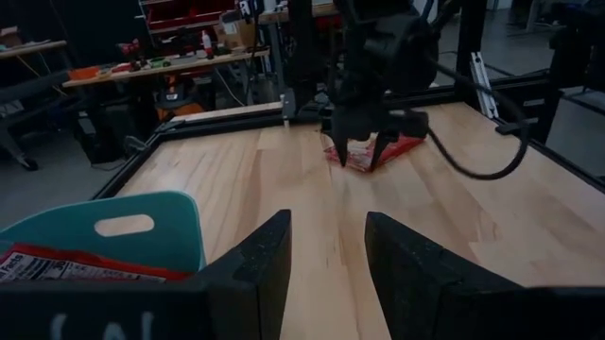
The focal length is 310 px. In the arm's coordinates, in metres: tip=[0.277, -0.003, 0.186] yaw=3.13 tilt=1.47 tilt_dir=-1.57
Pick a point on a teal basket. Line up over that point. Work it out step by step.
Teal basket: at (166, 246)
Spot straight below the gripper: below the image
Offset right in the image ~ -0.179 m
Offset up in the image ~ 0.172 m
Image right, in the arm's axes = (cos(yaw), sin(yaw)) = (cos(3.13), sin(3.13)) = (-1.000, 0.012)
Image up, in the arm's axes = (-sin(yaw), cos(yaw)) = (-0.012, -1.000)
Move = offset right * image right + offset up * image up = -0.179 * (-1.000, 0.012) + 0.172 * (-0.012, -1.000) = (0.177, -0.174) m
New position = tip + move = (0.277, -0.003) + (0.177, -0.174) = (0.454, -0.177) m
Length of the move = sqrt(0.177**2 + (-0.174)**2) = 0.248 m
Lined up before moving (within 0.02 m)? 0.248 >= 0.02, so no
